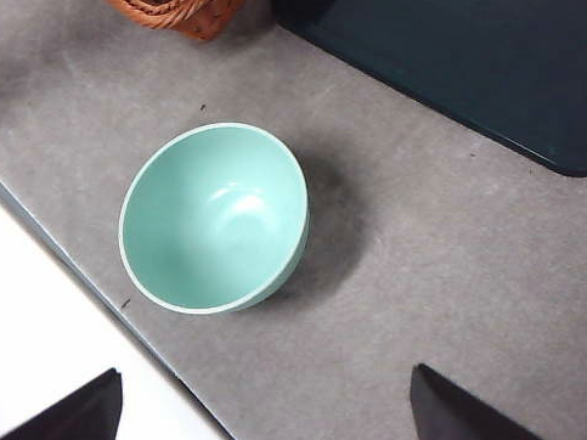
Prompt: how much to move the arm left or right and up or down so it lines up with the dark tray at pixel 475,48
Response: right 13 cm; up 7 cm

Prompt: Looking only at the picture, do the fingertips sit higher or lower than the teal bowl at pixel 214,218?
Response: lower

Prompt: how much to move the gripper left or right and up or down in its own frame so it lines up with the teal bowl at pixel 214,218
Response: left 4 cm; down 4 cm

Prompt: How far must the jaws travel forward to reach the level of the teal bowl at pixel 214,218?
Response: 26 cm

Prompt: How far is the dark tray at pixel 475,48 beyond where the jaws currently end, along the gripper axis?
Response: 27 cm

